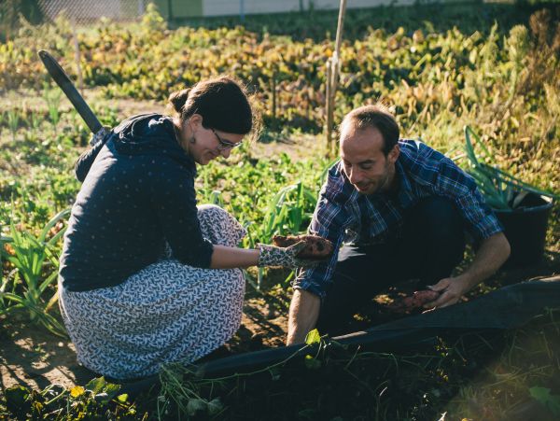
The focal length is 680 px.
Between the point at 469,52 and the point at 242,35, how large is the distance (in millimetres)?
4204

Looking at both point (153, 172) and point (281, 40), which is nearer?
point (153, 172)

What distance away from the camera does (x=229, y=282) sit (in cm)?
258

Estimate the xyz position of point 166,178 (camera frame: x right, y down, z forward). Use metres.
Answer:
(-0.37, -0.10, 2.24)

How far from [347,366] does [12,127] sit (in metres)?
4.37

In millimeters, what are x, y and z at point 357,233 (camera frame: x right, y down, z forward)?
(332, 100, 2916)

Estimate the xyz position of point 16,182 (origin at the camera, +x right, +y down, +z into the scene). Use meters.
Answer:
(-1.70, -0.18, 4.40)

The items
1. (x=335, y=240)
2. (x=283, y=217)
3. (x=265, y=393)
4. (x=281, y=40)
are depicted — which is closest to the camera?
(x=265, y=393)

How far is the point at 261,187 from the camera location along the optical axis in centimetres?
424

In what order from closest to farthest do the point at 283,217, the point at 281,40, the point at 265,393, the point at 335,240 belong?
the point at 265,393 < the point at 335,240 < the point at 283,217 < the point at 281,40

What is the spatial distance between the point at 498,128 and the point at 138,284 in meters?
3.17

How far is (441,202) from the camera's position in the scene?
8.80 ft

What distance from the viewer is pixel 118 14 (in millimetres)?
17016

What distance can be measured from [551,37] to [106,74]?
517cm

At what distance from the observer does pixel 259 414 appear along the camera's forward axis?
7.13 feet

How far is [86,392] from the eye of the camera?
2.13 metres

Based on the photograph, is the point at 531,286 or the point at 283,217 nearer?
the point at 531,286

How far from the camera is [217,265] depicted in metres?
2.41

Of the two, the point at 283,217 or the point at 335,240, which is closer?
the point at 335,240

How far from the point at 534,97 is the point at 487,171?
2013 mm

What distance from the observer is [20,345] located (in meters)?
2.87

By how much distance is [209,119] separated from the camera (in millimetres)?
2314

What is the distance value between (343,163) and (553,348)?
1.01 meters
